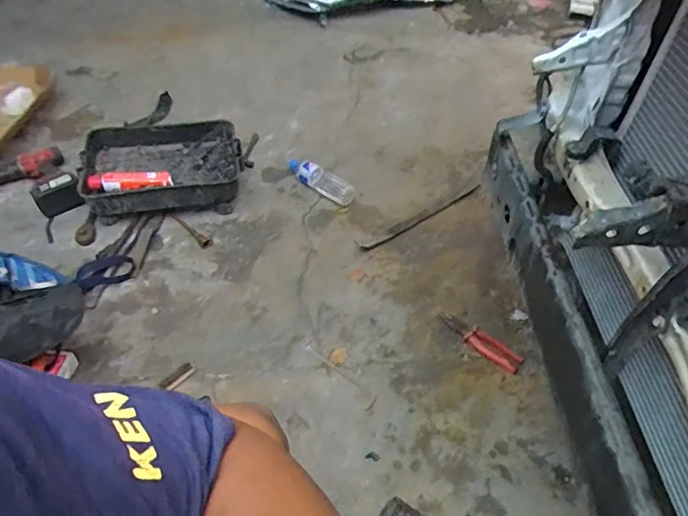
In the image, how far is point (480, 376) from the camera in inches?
43.10

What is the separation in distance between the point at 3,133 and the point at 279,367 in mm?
1270

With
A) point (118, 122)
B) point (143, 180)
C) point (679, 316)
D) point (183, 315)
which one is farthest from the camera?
point (118, 122)

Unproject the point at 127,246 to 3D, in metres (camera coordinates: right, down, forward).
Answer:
(-0.551, -0.029, 1.358)

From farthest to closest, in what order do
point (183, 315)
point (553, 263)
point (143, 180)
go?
point (143, 180) → point (183, 315) → point (553, 263)

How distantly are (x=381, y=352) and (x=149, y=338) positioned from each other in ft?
1.617

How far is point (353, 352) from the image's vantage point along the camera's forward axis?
112.6cm

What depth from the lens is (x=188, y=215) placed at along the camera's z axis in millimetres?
1359

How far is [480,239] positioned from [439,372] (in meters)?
0.408

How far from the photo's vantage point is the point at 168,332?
1136 mm

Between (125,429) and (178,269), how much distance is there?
3.360 feet

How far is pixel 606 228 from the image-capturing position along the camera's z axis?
0.521 m

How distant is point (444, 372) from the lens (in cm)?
109.9

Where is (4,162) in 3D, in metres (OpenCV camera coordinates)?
(-0.942, -0.266, 1.483)

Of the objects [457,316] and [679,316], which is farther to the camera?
[457,316]

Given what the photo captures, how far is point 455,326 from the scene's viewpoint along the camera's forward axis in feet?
3.811

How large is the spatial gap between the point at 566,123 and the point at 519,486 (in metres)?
0.626

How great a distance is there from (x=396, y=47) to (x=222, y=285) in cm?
132.3

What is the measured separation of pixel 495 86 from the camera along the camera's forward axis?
175.8 centimetres

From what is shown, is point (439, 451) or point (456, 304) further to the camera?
point (456, 304)

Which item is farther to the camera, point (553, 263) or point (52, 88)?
point (52, 88)

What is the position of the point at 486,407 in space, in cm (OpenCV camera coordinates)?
(28.2, 29.5, 105.3)

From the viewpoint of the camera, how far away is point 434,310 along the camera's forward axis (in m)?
1.208
